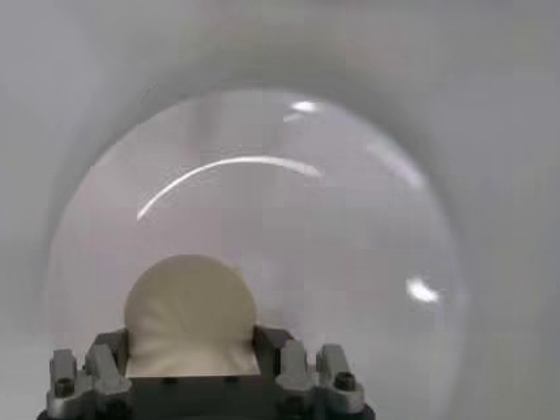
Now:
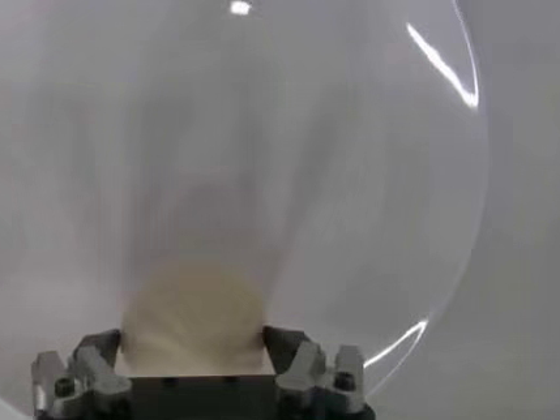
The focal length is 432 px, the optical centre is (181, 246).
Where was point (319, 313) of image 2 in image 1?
hidden
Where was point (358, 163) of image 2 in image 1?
[368, 298]
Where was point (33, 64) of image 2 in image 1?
[137, 243]
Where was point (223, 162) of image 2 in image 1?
[268, 301]
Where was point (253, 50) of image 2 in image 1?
[287, 223]
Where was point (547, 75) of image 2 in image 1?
[513, 224]
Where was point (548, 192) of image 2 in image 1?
[526, 312]
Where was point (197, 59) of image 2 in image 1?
[247, 232]
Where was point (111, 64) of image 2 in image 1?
[188, 239]
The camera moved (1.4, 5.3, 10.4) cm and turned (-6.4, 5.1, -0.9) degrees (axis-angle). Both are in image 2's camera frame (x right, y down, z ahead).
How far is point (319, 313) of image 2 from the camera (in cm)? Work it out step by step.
In image 1: hidden, so can't triangulate
Estimated depth ≈ 26.3 cm
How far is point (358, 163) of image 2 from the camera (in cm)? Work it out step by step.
In image 1: (368, 298)
Lens distortion: small
Corrected for the turn = (368, 298) rotated by (6.4, -5.1, 0.9) degrees = (322, 251)
Shift in y = 251 − 163 = 88 px
Pixels from centre = 251 − 246 = 5 px
Depth = (focal length × move down − pixels from centre × move ahead) ÷ shift = (432 × 5.3 − 5 × 10.4) ÷ 88 = (2289.6 − 52) ÷ 88 = 2237.6 ÷ 88 = 25.4 cm
